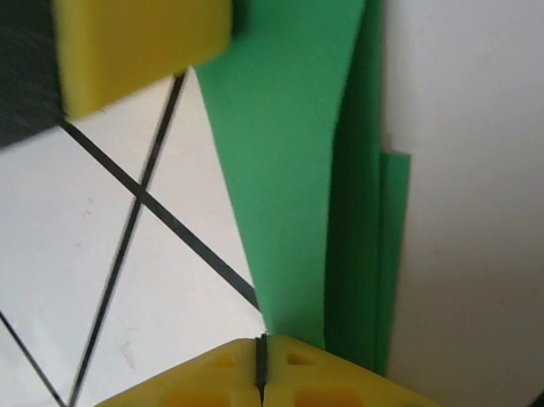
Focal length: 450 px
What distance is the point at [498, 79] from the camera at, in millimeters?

73

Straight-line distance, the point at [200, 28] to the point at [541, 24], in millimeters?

56

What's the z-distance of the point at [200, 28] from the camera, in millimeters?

84

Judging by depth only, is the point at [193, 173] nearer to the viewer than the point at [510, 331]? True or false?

False.

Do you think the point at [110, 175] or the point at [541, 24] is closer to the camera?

point at [541, 24]

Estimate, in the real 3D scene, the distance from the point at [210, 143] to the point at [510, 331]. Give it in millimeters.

73

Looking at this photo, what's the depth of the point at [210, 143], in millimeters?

109

